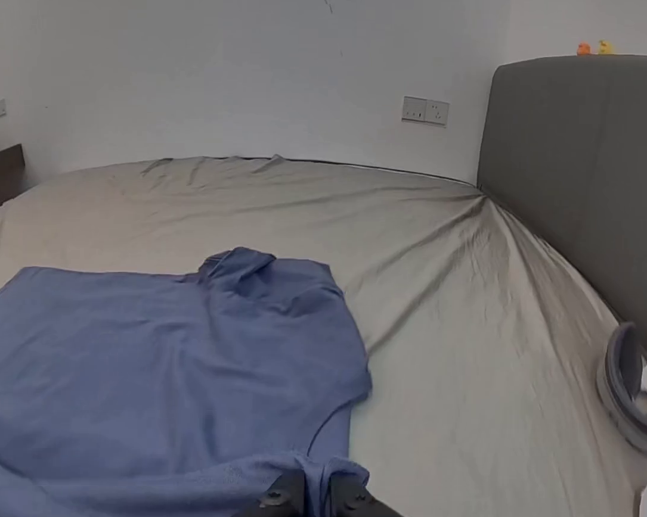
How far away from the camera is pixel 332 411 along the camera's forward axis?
0.279 metres

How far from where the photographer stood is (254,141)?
1.345m

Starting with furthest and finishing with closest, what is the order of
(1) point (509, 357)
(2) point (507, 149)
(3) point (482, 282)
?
(2) point (507, 149) > (3) point (482, 282) > (1) point (509, 357)

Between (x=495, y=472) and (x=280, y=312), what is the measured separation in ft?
0.972

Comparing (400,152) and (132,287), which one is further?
(400,152)

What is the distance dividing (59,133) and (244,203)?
1.341 metres

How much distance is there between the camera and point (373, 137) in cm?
130.5

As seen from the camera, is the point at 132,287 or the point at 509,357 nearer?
the point at 509,357

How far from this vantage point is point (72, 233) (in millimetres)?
669

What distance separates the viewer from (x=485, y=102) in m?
1.172

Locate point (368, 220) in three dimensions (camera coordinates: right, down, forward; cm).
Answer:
(9.8, -8.6, 74.7)

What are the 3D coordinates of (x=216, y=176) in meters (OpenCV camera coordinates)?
(-0.348, -0.282, 1.077)

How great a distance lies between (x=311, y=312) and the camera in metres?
0.400

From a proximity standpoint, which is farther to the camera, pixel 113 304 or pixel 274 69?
pixel 274 69

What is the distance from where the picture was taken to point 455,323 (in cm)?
42.3

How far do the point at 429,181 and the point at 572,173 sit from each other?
0.584 m

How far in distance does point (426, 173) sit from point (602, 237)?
0.868 m

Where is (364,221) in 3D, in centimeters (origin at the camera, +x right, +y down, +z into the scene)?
(8.7, -8.1, 73.8)

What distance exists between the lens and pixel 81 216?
0.776 meters

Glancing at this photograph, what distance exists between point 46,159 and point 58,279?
1.452 metres

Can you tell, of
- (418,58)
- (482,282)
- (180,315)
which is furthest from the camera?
(418,58)

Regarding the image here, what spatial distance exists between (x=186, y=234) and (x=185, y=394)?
42.0 centimetres

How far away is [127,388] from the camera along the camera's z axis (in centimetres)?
29.2
